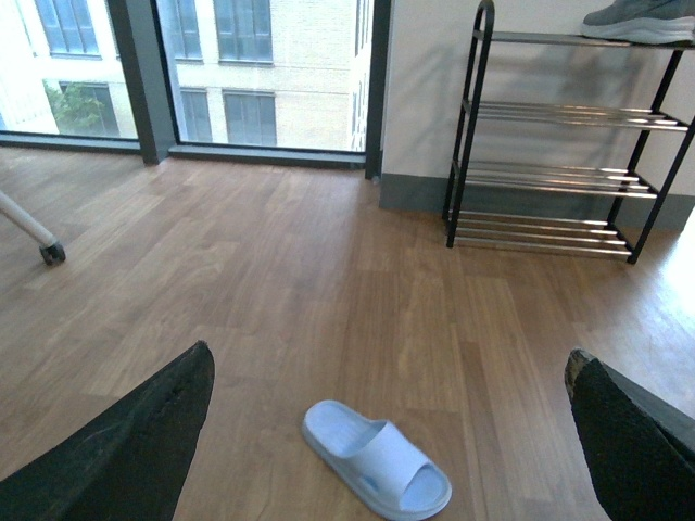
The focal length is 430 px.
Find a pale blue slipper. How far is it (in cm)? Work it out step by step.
Position in the image: (384, 469)
Endpoints: (349, 485), (401, 433)
Size in the image = sqrt((401 - 349)^2 + (485 - 433)^2) = 74 px
Real size: about 10.0 cm
Depth = focal length * real size / size in the image = 430 * 10.0 / 74 = 58.1 cm
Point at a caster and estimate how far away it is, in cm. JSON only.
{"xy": [54, 254], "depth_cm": 110.6}
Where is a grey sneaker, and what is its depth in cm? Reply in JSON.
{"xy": [633, 21], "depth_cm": 86.0}
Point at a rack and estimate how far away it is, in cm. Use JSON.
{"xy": [563, 241], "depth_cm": 122.0}
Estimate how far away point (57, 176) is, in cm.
164.3
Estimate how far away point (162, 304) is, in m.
0.95
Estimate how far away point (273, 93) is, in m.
1.77
